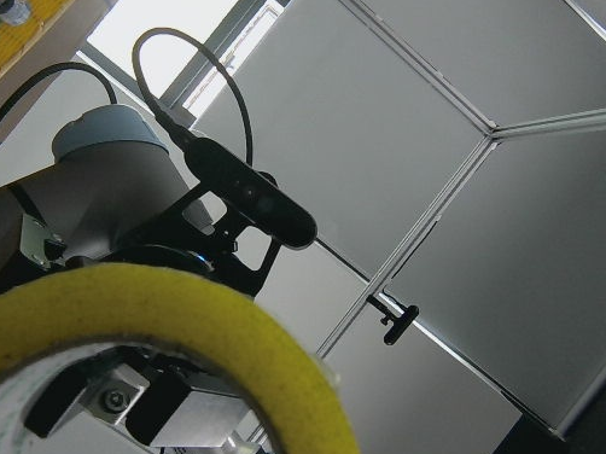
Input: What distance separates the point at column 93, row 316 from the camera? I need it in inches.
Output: 4.4 inches, roughly.
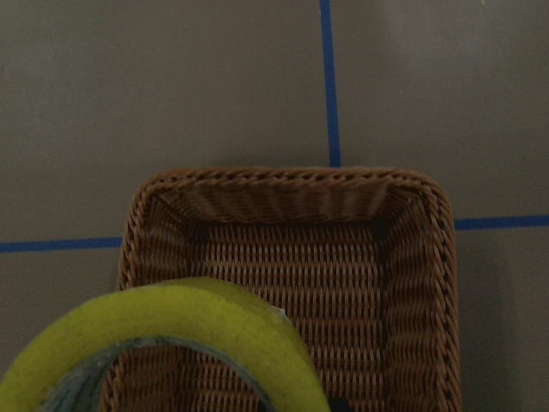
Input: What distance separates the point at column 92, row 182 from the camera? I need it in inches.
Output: 17.4 inches, roughly.
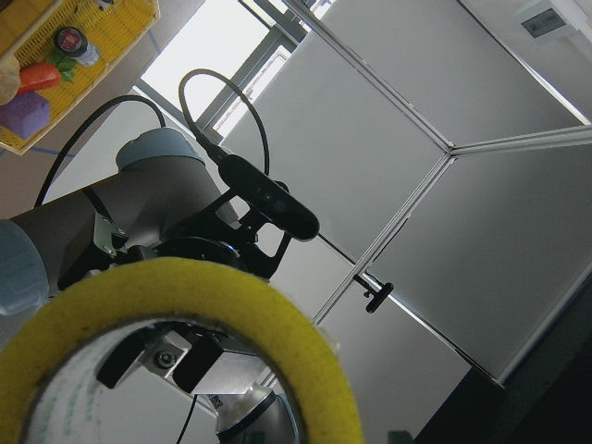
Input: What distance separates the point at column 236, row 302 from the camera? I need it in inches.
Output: 4.5 inches, roughly.
